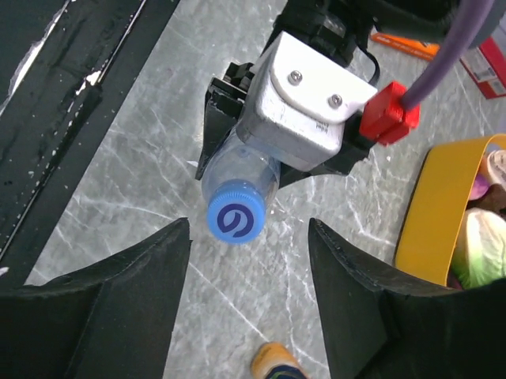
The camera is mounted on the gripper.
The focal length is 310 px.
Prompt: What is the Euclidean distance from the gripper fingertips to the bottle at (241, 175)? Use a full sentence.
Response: The distance separating the bottle at (241, 175) from the fingertips is 0.048 meters.

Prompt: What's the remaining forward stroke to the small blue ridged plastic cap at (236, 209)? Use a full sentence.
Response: To be level with the small blue ridged plastic cap at (236, 209), the gripper must still advance 0.014 meters.

